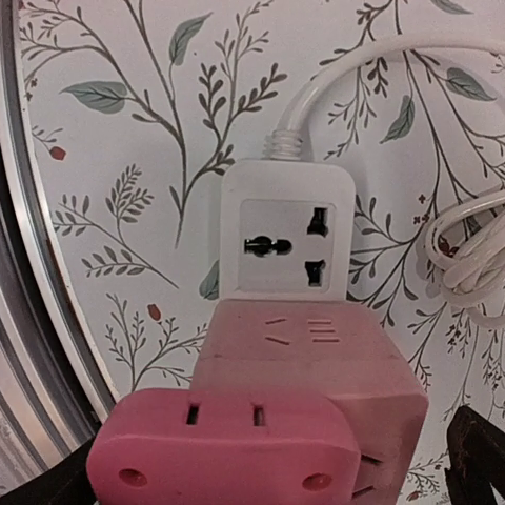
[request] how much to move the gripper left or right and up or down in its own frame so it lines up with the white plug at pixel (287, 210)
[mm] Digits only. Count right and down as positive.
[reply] [-2, -47]
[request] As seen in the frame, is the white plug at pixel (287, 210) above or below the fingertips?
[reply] above
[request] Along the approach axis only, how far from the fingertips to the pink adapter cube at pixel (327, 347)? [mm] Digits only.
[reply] 14
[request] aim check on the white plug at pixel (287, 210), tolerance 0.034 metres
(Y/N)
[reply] N
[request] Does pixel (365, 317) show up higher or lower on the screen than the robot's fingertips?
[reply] higher
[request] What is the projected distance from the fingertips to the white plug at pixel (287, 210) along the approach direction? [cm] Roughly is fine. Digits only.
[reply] 6
